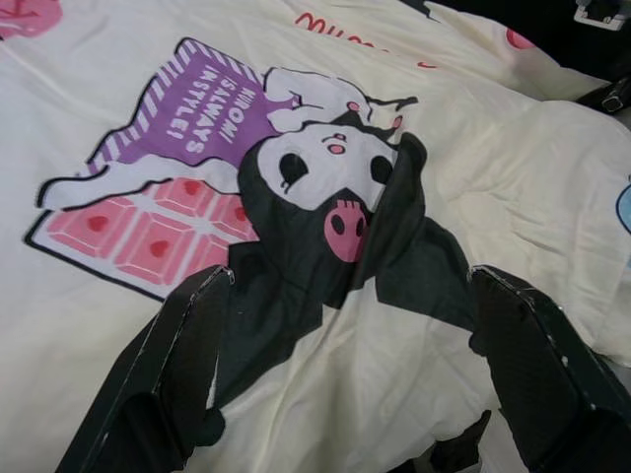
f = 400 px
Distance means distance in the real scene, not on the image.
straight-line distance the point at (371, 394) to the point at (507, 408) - 12.5 cm.
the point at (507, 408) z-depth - 8.8 cm.
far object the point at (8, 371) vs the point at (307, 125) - The point at (307, 125).
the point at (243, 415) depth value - 16.2 cm.
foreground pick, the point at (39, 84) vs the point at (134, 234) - The point at (134, 234).
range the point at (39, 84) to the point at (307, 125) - 15.4 cm.
